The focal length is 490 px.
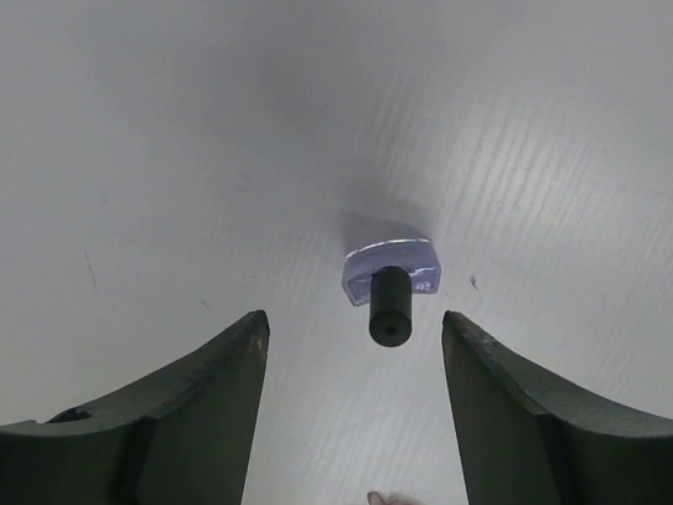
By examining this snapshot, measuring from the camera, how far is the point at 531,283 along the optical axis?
0.734 ft

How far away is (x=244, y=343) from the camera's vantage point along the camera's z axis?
0.119m

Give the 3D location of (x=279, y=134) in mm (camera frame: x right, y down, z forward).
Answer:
(-24, -50, 210)

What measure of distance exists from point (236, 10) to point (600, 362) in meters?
0.232

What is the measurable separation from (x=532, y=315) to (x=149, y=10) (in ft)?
0.700

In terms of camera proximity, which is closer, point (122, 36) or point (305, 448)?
point (122, 36)

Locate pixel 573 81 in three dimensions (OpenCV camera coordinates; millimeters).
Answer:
(95, -69, 191)

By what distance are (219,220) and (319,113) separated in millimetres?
67

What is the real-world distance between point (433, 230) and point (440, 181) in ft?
0.072

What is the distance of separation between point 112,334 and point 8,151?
0.098 m

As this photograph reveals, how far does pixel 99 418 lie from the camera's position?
0.072 metres

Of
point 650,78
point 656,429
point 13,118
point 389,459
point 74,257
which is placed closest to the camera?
point 656,429

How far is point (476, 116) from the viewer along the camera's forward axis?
199 millimetres

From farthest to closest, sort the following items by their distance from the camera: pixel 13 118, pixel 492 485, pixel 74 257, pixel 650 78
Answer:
pixel 74 257, pixel 13 118, pixel 650 78, pixel 492 485

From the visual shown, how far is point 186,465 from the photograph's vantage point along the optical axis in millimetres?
81

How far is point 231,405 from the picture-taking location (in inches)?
4.19

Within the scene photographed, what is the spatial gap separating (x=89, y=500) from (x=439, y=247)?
18.3cm

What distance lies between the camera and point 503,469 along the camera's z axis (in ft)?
0.275

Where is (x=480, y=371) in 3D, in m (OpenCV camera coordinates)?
(0.030, 0.025, 0.100)

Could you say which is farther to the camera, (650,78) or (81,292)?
(81,292)

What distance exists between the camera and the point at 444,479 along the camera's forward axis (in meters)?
0.272

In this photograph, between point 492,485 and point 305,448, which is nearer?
point 492,485

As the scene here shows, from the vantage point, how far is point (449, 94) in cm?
19.8
